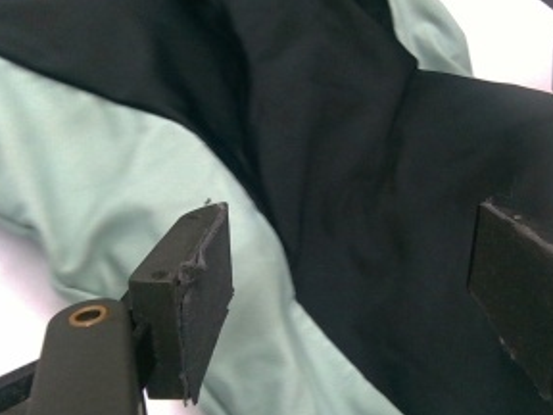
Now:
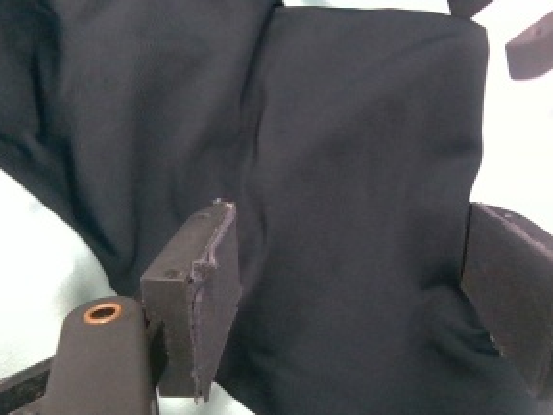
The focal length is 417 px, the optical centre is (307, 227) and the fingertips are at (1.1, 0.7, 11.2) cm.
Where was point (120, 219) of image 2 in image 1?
[290, 225]
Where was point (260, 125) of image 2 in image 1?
[396, 167]
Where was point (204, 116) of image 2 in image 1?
[355, 152]
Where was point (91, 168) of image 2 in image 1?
[272, 181]
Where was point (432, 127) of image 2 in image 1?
[541, 194]
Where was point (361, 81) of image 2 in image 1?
[484, 144]
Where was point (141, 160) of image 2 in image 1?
[306, 181]
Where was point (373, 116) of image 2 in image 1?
[492, 175]
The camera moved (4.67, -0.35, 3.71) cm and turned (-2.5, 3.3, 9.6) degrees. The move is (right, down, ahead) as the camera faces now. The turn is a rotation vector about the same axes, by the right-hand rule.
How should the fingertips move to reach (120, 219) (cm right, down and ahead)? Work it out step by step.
In image 1: (290, 225)
Lens distortion: small
Without the rotation = (290, 225) rotated by (2.5, -3.3, -9.6) degrees = (264, 212)
Parallax in x = 264 - 120 = 144 px
Pixels from centre = 264 - 307 = -43 px
Depth = (focal length * move right - pixels from centre * move ahead) / parallax = (417 * 4.67 - (-43) * 3.71) / 144 = (1947.39 - (-159.53)) / 144 = 2106.92 / 144 = 14.6 cm
Right of the camera = (x - centre x) * depth / focal length = (120 - 307) * 14.6 / 417 = -6.5 cm
Down from the camera = (y - centre y) * depth / focal length = (219 - 227) * 14.6 / 417 = -0.3 cm
From the fingertips = (right, down, depth) - fingertips = (-6.5, -0.3, 14.6) - (1.1, 0.7, 11.2) = (-7.6, -1.0, 3.4) cm
If I closed now, would that point be between the fingertips? no
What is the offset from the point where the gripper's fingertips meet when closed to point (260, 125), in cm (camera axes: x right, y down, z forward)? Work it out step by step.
In image 1: (396, 167)
Lens distortion: small
Without the rotation = (396, 167) rotated by (2.5, -3.3, -9.6) degrees = (359, 137)
Parallax in x = 359 - 260 = 99 px
Pixels from centre = 359 - 307 = 52 px
Depth = (focal length * move right - pixels from centre * move ahead) / parallax = (417 * 4.67 - 52 * 3.71) / 99 = (1947.39 - 192.92) / 99 = 1754.47 / 99 = 17.7 cm
Right of the camera = (x - centre x) * depth / focal length = (260 - 307) * 17.7 / 417 = -2.0 cm
Down from the camera = (y - centre y) * depth / focal length = (125 - 227) * 17.7 / 417 = -4.3 cm
From the fingertips = (right, down, depth) - fingertips = (-2.0, -4.3, 17.7) - (1.1, 0.7, 11.2) = (-3.1, -5.0, 6.5) cm
If I closed now, would that point be between the fingertips? no
